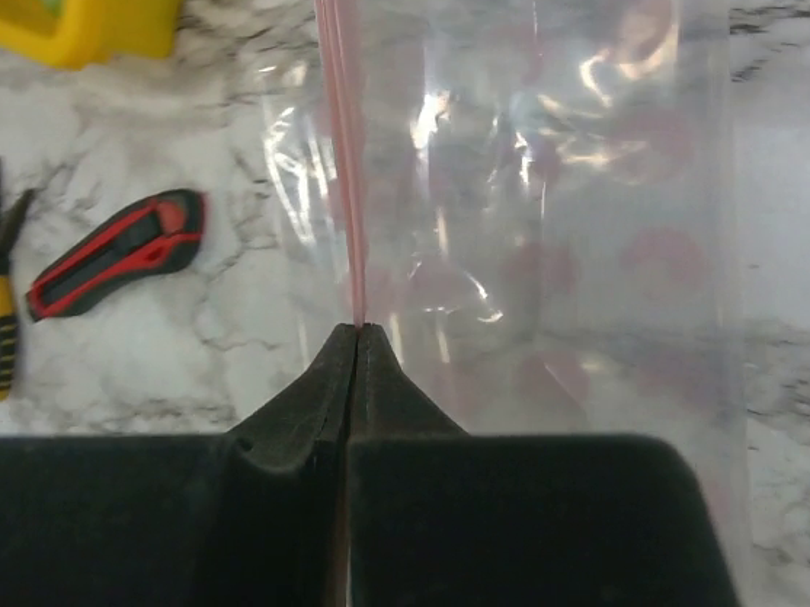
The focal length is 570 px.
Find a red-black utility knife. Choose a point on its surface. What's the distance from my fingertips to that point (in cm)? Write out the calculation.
Where the fingertips would meet: at (361, 336), depth ≈ 14.9 cm
Red-black utility knife: at (153, 236), depth ≈ 28.3 cm
Forward = object depth - fingertip depth = 28.3 - 14.9 = 13.4 cm
Right of the fingertips ≈ -10.9 cm
Down from the fingertips ≈ -3.2 cm
Total distance = sqrt(forward^2 + right^2 + down^2) = sqrt(13.4^2 + (-10.9)^2 + (-3.2)^2) = 17.6 cm
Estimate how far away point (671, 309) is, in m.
0.190
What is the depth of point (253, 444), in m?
0.073
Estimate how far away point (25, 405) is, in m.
0.389
